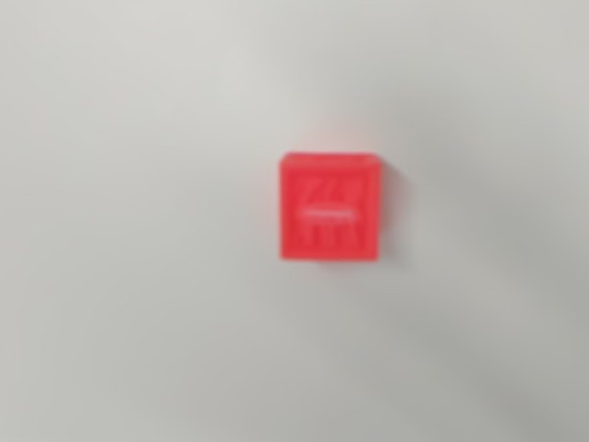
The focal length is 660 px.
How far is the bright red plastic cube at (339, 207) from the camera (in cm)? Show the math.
Physical span ≈ 5.3 cm
Endpoints: (282, 207), (379, 207)
Apparent span = 379 − 282 = 97 px
Distance from the camera = focal length × physical span ÷ apparent span = 660 × 5.3 ÷ 97 = 36.1 cm
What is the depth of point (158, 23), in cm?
38.5
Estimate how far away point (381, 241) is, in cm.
42.0
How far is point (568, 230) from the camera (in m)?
0.419
